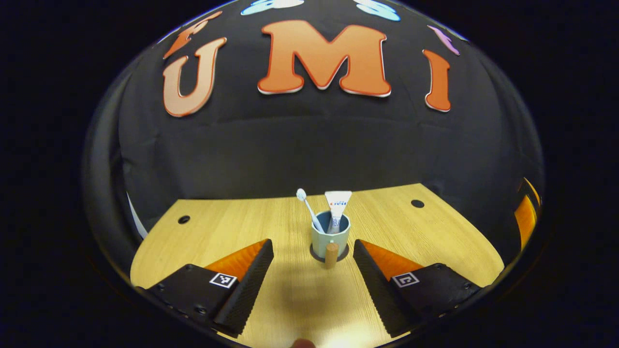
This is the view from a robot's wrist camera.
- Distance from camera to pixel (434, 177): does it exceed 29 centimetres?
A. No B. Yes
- B
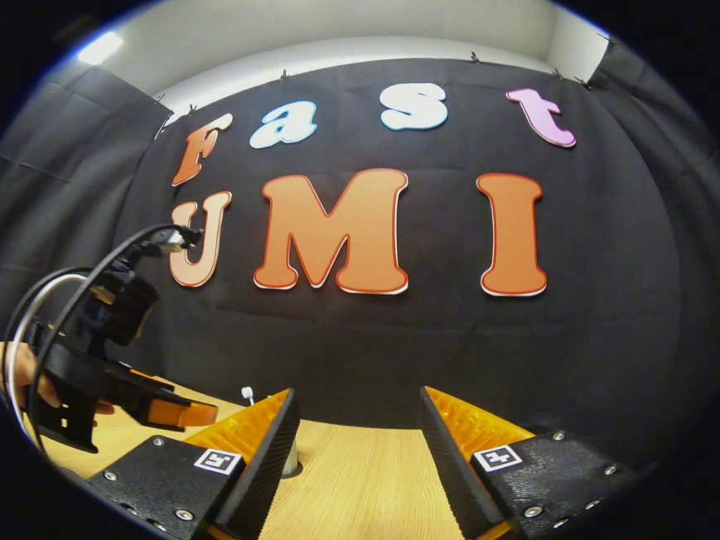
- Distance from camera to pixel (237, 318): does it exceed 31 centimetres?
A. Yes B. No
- A
